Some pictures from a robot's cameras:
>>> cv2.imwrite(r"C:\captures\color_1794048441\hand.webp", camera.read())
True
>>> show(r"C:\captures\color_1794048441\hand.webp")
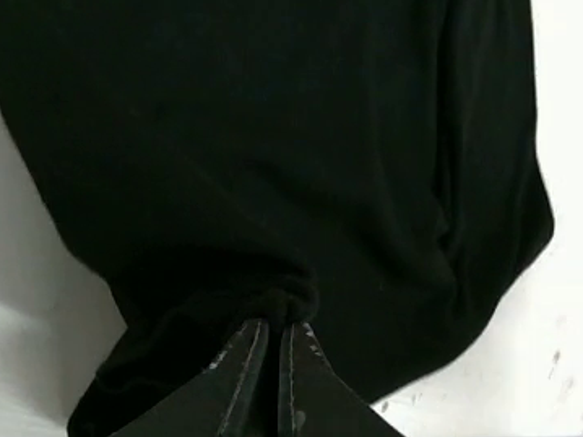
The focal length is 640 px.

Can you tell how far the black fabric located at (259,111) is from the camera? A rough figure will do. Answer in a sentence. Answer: The range from the camera to the black fabric located at (259,111) is 27 centimeters.
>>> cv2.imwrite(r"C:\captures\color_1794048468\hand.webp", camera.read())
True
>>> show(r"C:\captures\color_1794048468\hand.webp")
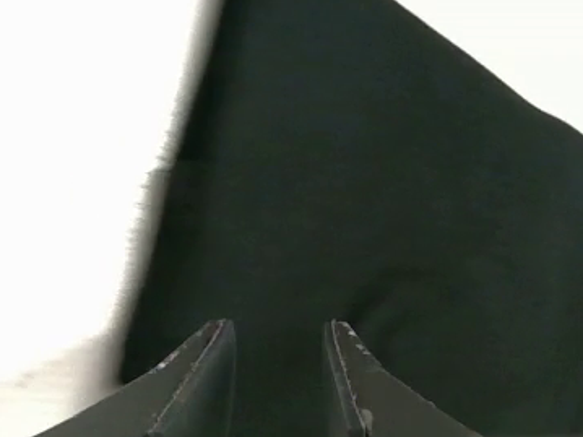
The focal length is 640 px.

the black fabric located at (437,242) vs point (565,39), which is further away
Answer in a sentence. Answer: Looking at the black fabric located at (437,242) and point (565,39), the one further back is point (565,39).
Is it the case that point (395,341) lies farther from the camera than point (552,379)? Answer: no
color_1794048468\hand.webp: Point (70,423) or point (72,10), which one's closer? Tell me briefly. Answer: Depth-wise, of point (72,10) and point (70,423), the nearer is point (70,423).
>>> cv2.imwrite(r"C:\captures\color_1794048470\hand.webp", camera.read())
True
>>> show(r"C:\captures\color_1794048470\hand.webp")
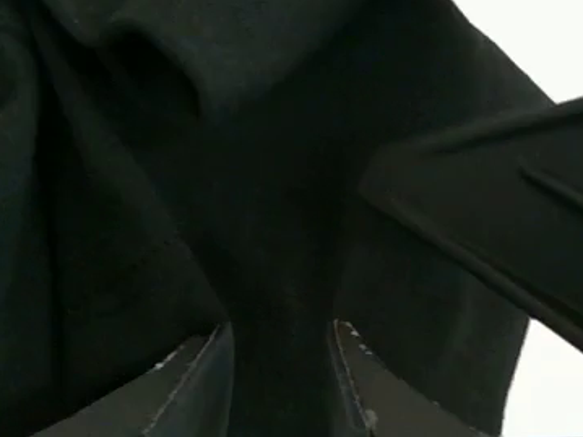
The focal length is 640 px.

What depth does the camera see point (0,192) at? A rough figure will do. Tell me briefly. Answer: Point (0,192) sits 13 centimeters from the camera.
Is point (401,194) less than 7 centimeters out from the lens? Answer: no
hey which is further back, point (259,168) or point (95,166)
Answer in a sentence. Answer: Between point (259,168) and point (95,166), the one lying at greater depth is point (259,168).
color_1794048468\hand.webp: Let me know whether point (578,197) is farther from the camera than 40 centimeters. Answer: no
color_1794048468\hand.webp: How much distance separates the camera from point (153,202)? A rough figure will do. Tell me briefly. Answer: The camera is separated from point (153,202) by 18 centimeters.
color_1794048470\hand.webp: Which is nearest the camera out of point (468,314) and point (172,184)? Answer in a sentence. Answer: In the depth comparison of point (468,314) and point (172,184), the closer one is point (172,184).
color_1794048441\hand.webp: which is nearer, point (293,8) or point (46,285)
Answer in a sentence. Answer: Of point (293,8) and point (46,285), the shallower in depth is point (46,285).
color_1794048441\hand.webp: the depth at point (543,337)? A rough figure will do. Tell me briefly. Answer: Point (543,337) lies at roughly 44 centimeters from the camera.
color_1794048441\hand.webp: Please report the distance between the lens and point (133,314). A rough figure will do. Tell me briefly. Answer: Point (133,314) lies at roughly 22 centimeters from the camera.
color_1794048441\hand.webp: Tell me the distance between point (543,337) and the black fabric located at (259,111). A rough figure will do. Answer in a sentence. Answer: The vector from point (543,337) to the black fabric located at (259,111) has a length of 29 centimeters.
